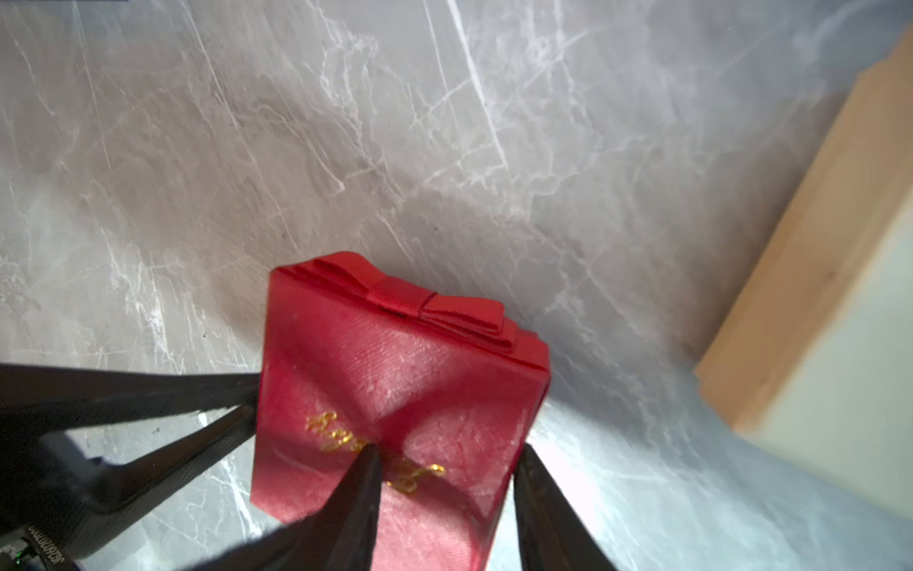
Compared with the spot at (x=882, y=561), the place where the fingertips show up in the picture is higher.
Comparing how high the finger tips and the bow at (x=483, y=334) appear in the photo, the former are lower.
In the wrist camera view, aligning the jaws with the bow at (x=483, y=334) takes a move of 0.9 cm to the right and 3.9 cm up.
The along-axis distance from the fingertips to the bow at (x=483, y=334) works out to 0.6 cm.
